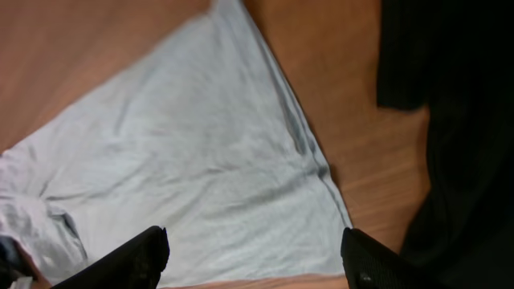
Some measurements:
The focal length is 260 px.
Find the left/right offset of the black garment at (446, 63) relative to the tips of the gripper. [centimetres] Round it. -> 13 cm to the right, roughly.
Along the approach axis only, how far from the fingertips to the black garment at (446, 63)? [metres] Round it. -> Approx. 0.12 m.
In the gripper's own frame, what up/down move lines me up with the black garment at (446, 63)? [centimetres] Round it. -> Go 5 cm up.
